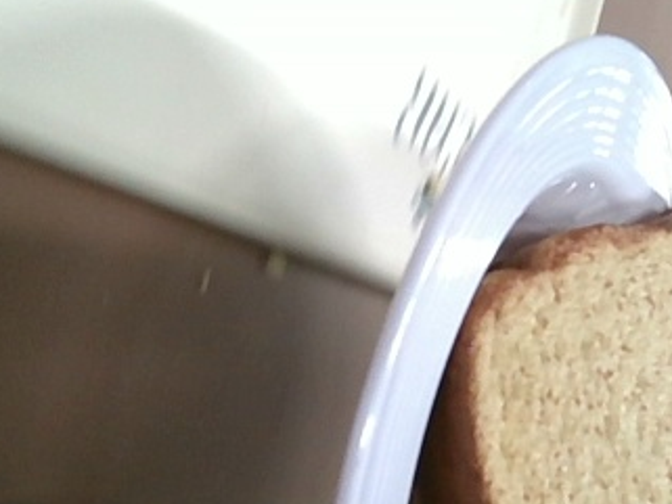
<question>What's the depth to the bread at (x=641, y=465) (cm)? Number only.</question>
<answer>17.7</answer>
<question>what is distance of the spot at pixel (x=126, y=103) to the camera
Measure in cm. Number only.</question>
<answer>21.4</answer>
<question>Depth-wise, the spot at pixel (x=114, y=243) or the spot at pixel (x=599, y=279): which comes first?</question>
<answer>spot at pixel (x=599, y=279)</answer>
<question>Give the depth of the spot at pixel (x=363, y=139) relative to the camera. Measure in cm. Number only.</question>
<answer>30.0</answer>
<question>Depth-wise, the spot at pixel (x=421, y=132) or the spot at pixel (x=643, y=440): which comes first?</question>
<answer>spot at pixel (x=643, y=440)</answer>
<question>Tell me the distance from the camera to the spot at pixel (x=534, y=272). Measure in cm. Number only.</question>
<answer>17.2</answer>
<question>Please compute the straight-line distance between the bread at (x=641, y=465) and the spot at pixel (x=126, y=103). Measure in cm. Number only.</question>
<answer>15.3</answer>
